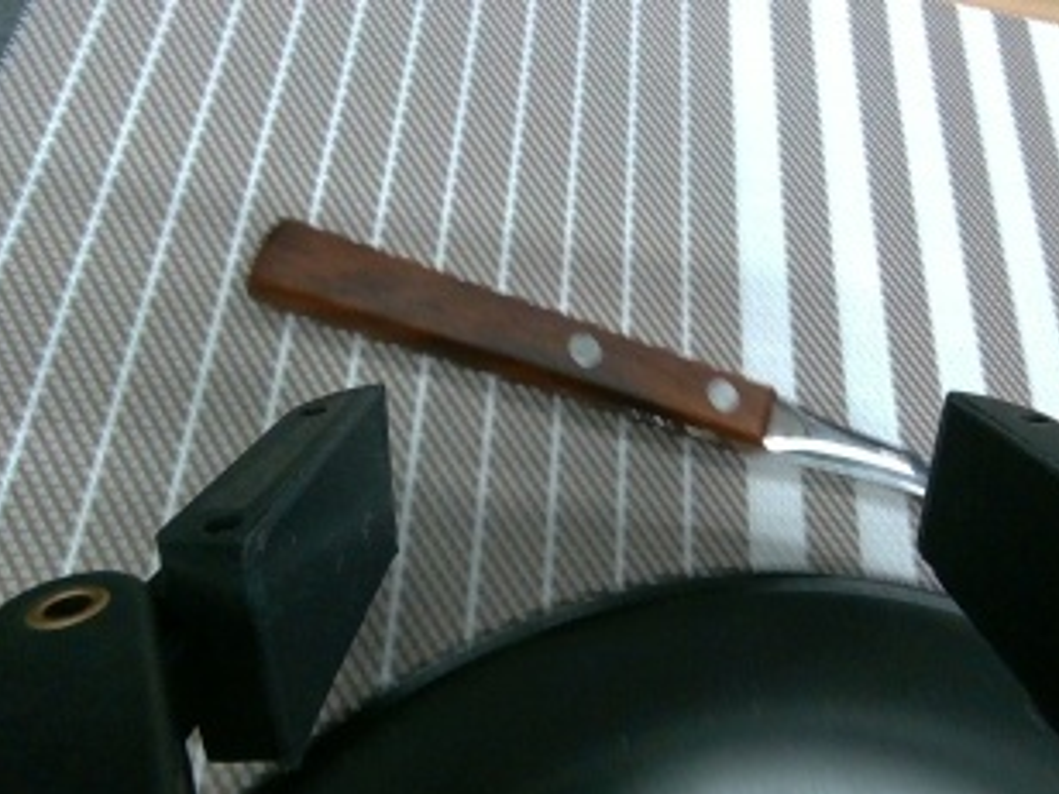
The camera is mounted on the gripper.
physical length of the brown handle at [321, 276]: 9.7 centimeters
measured depth of the brown handle at [321, 276]: 13.4 centimeters
the brown handle at [321, 276] real width: 1.3 centimeters
dist the brown handle at [321, 276] to the black plate at [751, 696]: 10.1 centimeters
depth of the black plate at [751, 696]: 11.2 centimeters
